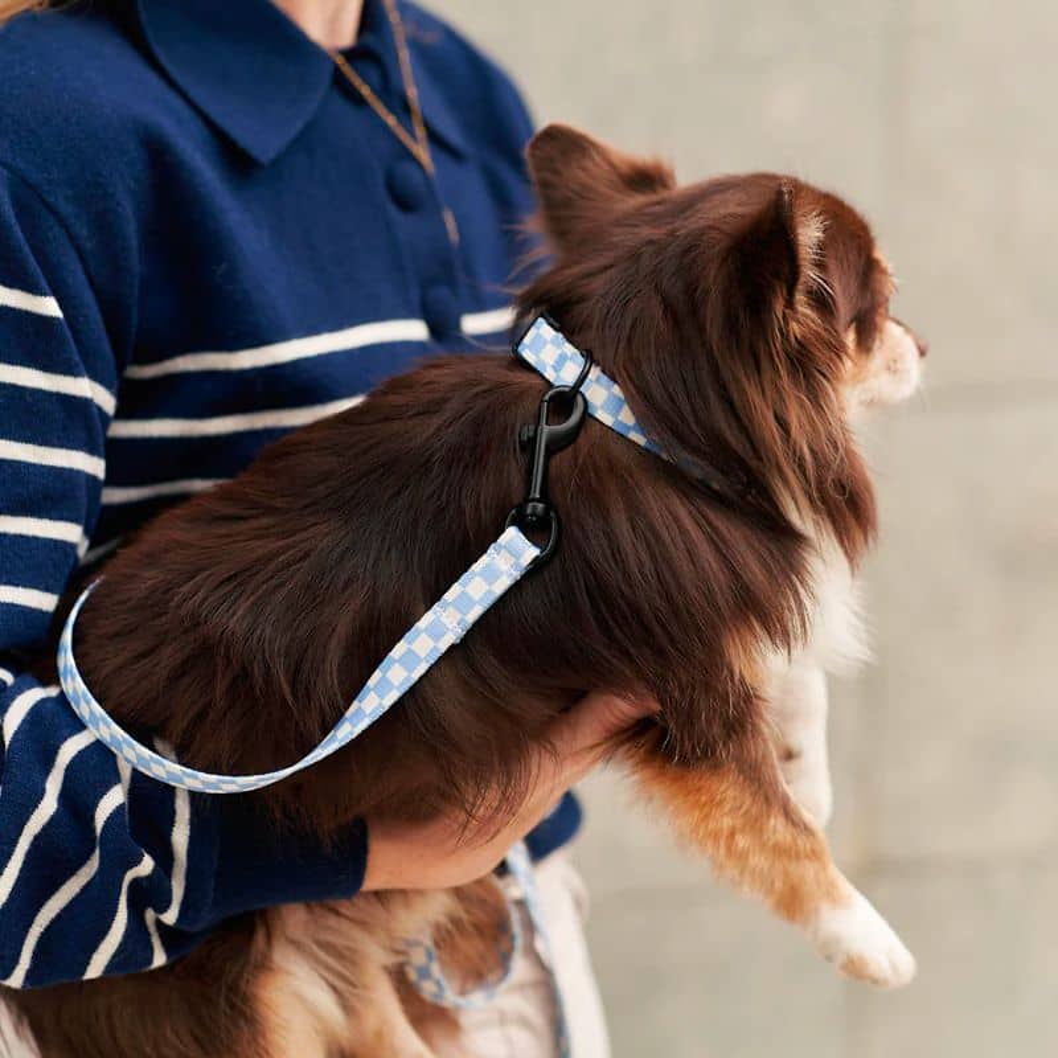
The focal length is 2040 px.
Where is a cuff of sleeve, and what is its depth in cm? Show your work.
Location: (283, 864)
Edges: (217, 864), (366, 862)
Size in the image = sqrt((366 - 217)^2 + (864 - 862)^2) = 149 px
Real size: about 5.8 cm
Depth = focal length * real size / size in the image = 2040 * 5.8 / 149 = 79.4 cm
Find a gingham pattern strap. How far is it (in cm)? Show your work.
Location: (364, 705)
Edges: (114, 749), (538, 550)
Size in the image = sqrt((538 - 114)^2 + (749 - 550)^2) = 468 px
Real size: about 17.5 cm
Depth = focal length * real size / size in the image = 2040 * 17.5 / 468 = 76.3 cm
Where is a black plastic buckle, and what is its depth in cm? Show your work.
Location: (541, 456)
Edges: (530, 568), (583, 353)
Size in the image = sqrt((583 - 530)^2 + (568 - 353)^2) = 221 px
Real size: about 8.4 cm
Depth = focal length * real size / size in the image = 2040 * 8.4 / 221 = 77.5 cm
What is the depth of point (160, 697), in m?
0.79
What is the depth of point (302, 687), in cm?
78.2
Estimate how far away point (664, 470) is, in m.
0.80
